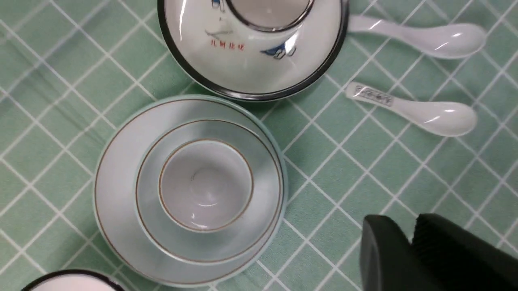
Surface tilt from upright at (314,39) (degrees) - 66 deg
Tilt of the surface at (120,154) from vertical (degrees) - 74 deg
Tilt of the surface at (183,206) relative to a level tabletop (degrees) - 48 deg
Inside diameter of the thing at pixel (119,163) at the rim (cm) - 16.3cm
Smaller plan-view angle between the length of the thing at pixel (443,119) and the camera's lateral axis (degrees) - 13 deg
